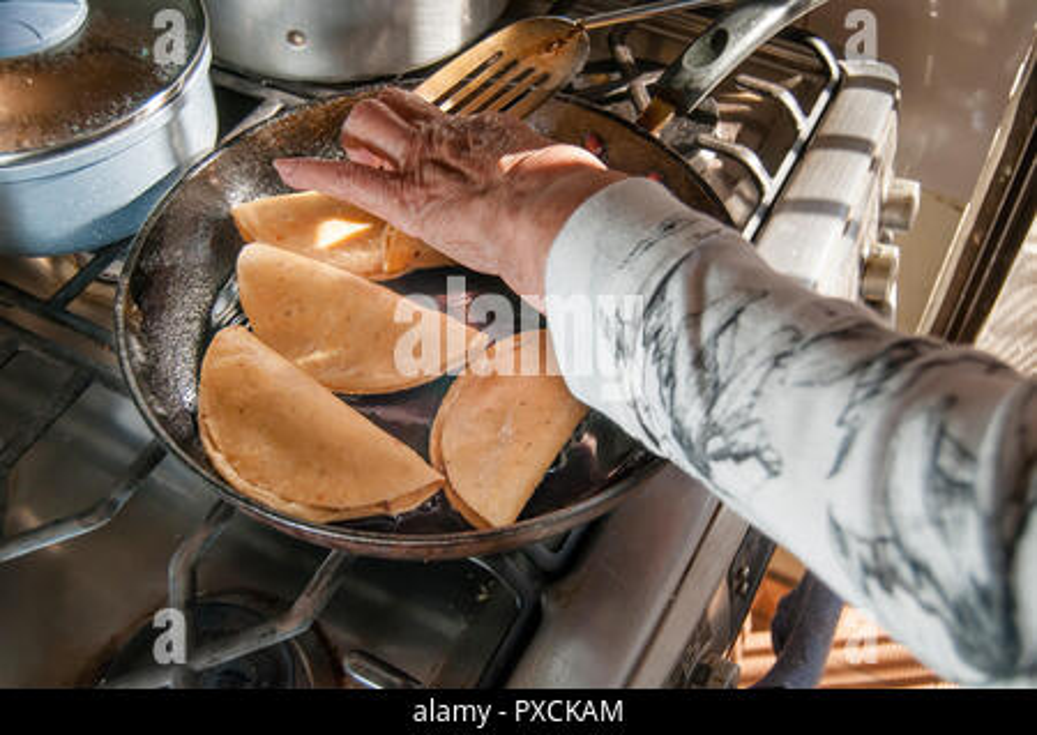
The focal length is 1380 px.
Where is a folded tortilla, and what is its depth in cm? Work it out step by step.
Location: (349, 326)
Endpoints: (238, 284), (464, 365)
Span in pixels = √((464 - 238)² + (365 - 284)²) = 240 px
Real span ≈ 13.5 cm
Depth = focal length · real span / span in pixels = 1380 · 13.5 / 240 = 77.6 cm
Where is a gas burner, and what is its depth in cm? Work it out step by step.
Location: (238, 671)
Endpoints: (125, 643), (332, 657)
Span in pixels = √((332 - 125)² + (657 - 643)²) = 207 px
Real span ≈ 10.2 cm
Depth = focal length · real span / span in pixels = 1380 · 10.2 / 207 = 68.0 cm
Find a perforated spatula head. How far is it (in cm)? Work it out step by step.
Location: (510, 70)
Endpoints: (429, 100), (588, 40)
Span in pixels = √((588 - 429)² + (100 - 40)²) = 170 px
Real span ≈ 10.0 cm
Depth = focal length · real span / span in pixels = 1380 · 10.0 / 170 = 81.2 cm
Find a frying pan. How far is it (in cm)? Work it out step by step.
Location: (208, 263)
Endpoints: (130, 259), (655, 461)
Span in pixels = √((655 - 130)² + (461 - 259)²) = 563 px
Real span ≈ 30.7 cm
Depth = focal length · real span / span in pixels = 1380 · 30.7 / 563 = 75.3 cm
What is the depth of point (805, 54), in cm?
91.2
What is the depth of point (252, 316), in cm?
77.3
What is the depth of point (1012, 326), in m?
1.090
